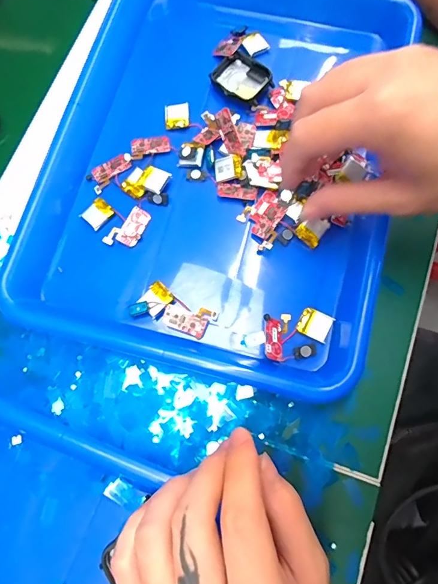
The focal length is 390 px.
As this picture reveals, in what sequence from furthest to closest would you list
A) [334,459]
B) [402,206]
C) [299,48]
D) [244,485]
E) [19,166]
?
[299,48]
[19,166]
[334,459]
[402,206]
[244,485]

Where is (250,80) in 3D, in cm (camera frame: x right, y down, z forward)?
(2.6, -17.5, 32.5)

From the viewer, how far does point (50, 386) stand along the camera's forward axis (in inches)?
10.70

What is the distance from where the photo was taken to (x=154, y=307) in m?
0.28

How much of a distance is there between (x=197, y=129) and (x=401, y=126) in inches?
6.92

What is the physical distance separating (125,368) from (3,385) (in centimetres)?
8.4

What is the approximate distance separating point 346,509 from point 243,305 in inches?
5.88

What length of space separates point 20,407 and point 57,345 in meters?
0.05

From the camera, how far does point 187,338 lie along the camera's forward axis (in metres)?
0.27

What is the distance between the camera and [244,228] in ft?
0.96

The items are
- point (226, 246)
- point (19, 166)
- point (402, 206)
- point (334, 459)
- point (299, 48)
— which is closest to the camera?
point (402, 206)

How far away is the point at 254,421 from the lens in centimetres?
26.1

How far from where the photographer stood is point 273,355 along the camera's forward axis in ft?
0.85

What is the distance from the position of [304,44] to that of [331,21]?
3.0cm

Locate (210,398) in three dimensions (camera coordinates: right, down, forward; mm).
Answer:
(-6, 73, 265)

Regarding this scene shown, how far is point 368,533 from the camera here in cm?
24.1

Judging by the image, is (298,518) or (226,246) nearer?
(298,518)

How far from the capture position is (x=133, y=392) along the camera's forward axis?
268mm

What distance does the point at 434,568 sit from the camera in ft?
0.95

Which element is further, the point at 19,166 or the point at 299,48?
the point at 299,48

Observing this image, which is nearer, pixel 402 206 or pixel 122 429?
pixel 402 206

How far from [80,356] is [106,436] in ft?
0.19

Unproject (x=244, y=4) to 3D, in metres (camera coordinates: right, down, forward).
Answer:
(0.023, -0.257, 0.353)
